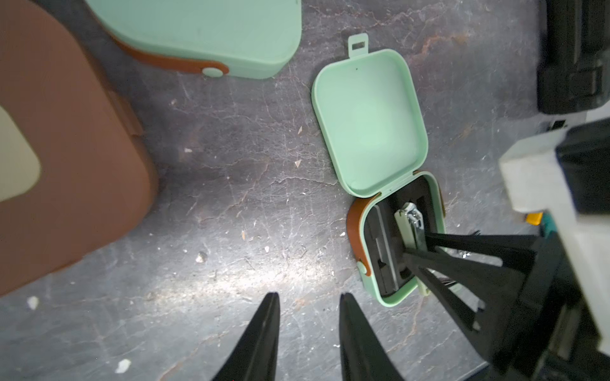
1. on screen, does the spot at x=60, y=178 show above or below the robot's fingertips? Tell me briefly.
In the shot, the spot at x=60, y=178 is above the robot's fingertips.
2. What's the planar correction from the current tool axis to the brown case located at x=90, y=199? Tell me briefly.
Move the gripper 99 millimeters left and 39 millimeters up.
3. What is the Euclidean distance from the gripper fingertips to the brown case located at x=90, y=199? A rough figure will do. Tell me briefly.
109 millimeters away.
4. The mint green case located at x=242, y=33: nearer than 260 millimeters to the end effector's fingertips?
Yep.
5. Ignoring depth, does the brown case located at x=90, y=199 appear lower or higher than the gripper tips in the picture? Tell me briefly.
The brown case located at x=90, y=199 is higher in the picture.
